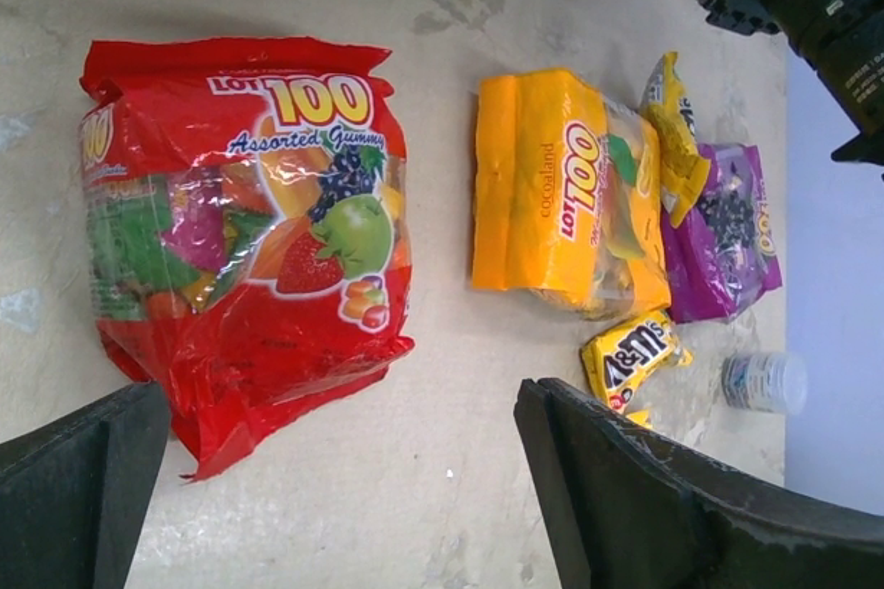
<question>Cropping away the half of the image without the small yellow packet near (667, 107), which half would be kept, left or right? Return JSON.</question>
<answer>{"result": "right"}</answer>
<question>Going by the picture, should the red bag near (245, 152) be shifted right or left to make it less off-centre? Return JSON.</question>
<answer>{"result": "right"}</answer>
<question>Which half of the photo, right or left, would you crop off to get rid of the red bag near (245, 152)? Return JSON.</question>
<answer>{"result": "left"}</answer>
